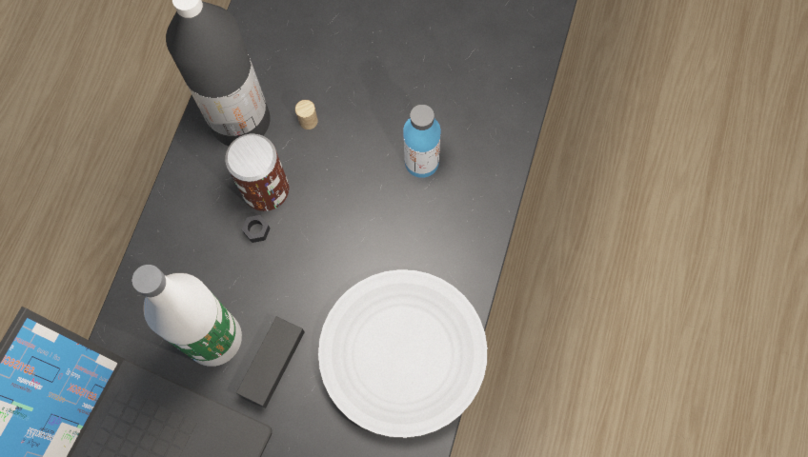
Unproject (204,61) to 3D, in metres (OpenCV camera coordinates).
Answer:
(-0.235, -0.197, 1.031)

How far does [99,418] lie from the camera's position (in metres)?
1.127

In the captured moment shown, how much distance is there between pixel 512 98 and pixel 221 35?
44.9 cm

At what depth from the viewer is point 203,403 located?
1.131 m

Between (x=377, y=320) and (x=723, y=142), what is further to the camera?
(x=723, y=142)

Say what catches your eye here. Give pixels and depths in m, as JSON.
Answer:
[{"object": "plate", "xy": [402, 353], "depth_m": 1.155}, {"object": "bottle", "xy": [188, 315], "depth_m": 0.964}]

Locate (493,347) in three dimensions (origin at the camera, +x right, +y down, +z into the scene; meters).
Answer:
(0.193, 0.256, 1.894)

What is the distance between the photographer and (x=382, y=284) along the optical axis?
1172 mm

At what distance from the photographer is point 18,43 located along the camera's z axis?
7.060 feet

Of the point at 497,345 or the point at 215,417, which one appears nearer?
the point at 215,417

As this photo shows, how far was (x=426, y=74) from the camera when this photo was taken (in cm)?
128.9

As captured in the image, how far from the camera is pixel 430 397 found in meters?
1.134

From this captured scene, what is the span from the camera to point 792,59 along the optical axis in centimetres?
210.3

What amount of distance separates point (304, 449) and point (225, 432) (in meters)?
0.103

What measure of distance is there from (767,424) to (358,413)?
1.101 meters

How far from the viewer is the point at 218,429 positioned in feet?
3.674

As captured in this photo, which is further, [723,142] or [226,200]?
[723,142]

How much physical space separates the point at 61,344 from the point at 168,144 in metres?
1.085
